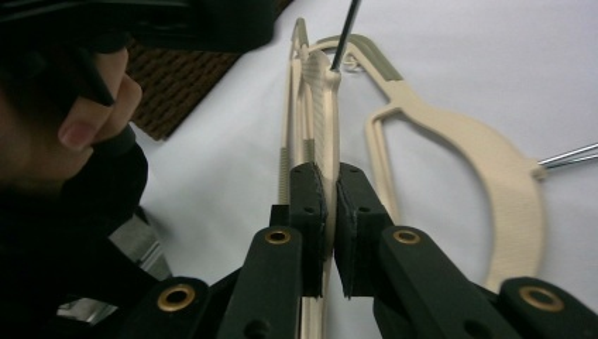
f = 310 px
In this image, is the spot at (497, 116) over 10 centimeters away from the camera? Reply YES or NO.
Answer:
YES.
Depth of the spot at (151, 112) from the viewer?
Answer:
37.0 centimeters.
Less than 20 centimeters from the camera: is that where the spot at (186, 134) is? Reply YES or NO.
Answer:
NO.
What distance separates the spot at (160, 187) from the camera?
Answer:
33.7 centimeters.
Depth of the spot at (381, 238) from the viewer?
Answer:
7.3 centimeters.
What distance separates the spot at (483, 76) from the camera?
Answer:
19.3 centimeters.
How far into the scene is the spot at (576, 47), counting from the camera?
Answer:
17.2 centimeters.
